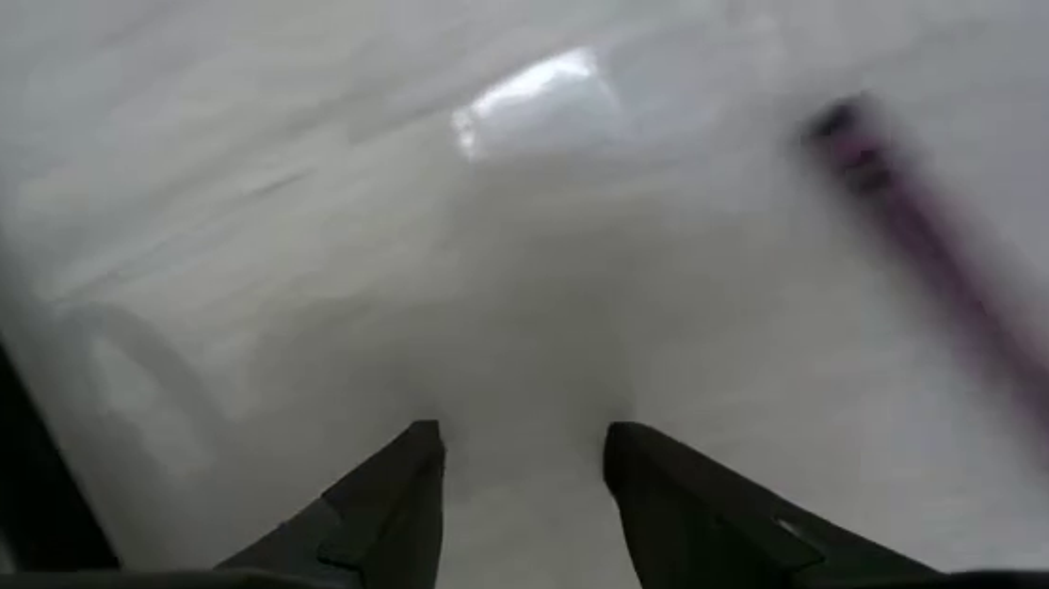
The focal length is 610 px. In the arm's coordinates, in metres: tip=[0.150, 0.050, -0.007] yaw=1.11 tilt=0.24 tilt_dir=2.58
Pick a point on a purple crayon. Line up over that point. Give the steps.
Purple crayon: at (921, 234)
Where the gripper would land: (530, 451)
Gap right in the picture ≈ 0.060 m
Gap up in the picture ≈ 0.037 m
Picture right, in the arm's axes = (cos(yaw), sin(yaw)) = (cos(1.11), sin(1.11)) = (0.445, 0.896)
Picture up, in the arm's axes = (-sin(yaw), cos(yaw)) = (-0.896, 0.445)
Move = gap right × picture right + gap up × picture up = 0.060 × (0.445, 0.896) + 0.037 × (-0.896, 0.445) = (-0.006, 0.070) m
New position = tip + move = (0.150, 0.050) + (-0.006, 0.070) = (0.144, 0.120) m
Length of the move = √((-0.006)² + 0.070²) = 0.070 m
Lined up already (within 0.02 m)? 0.070 ≥ 0.02, so no
